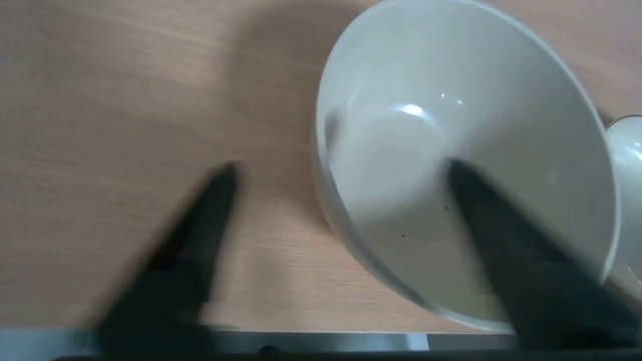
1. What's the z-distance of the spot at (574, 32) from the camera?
9.6 inches
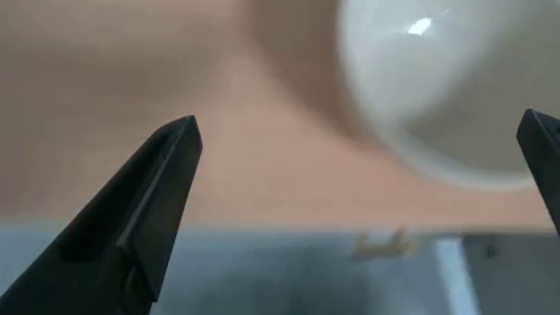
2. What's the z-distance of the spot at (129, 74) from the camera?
8.1 inches
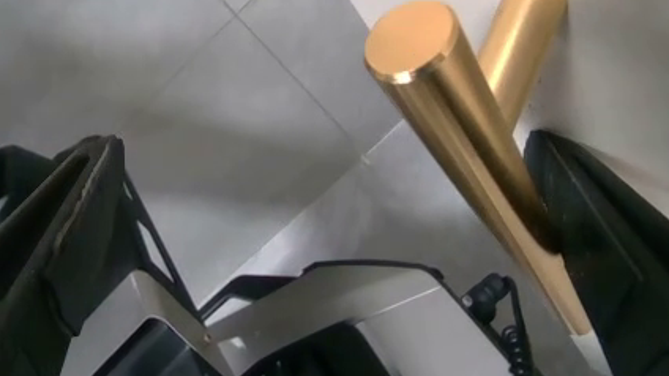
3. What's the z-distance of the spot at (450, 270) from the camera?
32.6 inches
